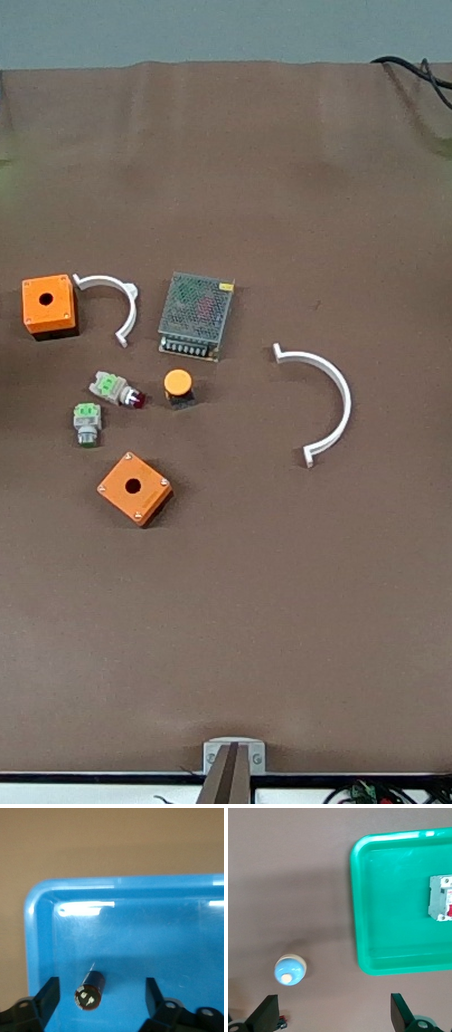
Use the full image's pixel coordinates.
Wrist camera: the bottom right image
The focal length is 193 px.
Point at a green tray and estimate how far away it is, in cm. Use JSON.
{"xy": [395, 962], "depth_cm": 39.9}
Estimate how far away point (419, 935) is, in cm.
39.3
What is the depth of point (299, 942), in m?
0.395
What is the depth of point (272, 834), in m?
0.324
